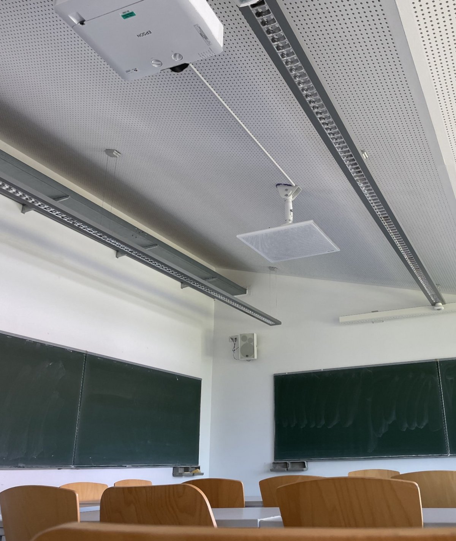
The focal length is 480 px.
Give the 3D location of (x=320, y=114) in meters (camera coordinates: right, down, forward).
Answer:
(0.54, -0.90, 2.79)

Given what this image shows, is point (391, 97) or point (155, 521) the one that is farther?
point (391, 97)

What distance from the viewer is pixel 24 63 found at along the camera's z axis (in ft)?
10.6

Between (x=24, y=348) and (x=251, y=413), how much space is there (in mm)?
3384

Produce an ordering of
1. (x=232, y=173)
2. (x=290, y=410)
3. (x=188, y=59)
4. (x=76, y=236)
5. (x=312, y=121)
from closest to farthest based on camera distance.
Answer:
(x=188, y=59) → (x=312, y=121) → (x=232, y=173) → (x=76, y=236) → (x=290, y=410)

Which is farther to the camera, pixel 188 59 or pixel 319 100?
pixel 319 100

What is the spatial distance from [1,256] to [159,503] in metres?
3.55

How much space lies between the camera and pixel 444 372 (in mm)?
5535

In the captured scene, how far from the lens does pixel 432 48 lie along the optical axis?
7.54 feet

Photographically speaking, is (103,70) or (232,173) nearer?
(103,70)

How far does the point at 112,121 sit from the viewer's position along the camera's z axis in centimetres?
381

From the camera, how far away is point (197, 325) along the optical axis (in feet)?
23.0

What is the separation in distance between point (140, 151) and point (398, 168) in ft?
7.01

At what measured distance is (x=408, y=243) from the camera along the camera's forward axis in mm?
4176

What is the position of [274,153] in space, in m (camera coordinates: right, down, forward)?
(0.36, -0.91, 3.73)

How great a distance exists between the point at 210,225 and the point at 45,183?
1978mm

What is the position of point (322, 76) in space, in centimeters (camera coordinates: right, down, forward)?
(52, -107, 267)

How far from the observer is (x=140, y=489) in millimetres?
1422

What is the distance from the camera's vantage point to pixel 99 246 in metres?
5.41

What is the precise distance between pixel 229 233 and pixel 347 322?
1.96m

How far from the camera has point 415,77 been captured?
2395 mm

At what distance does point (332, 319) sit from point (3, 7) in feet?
16.6

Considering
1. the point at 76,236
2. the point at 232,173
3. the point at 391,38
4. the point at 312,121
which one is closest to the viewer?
the point at 391,38
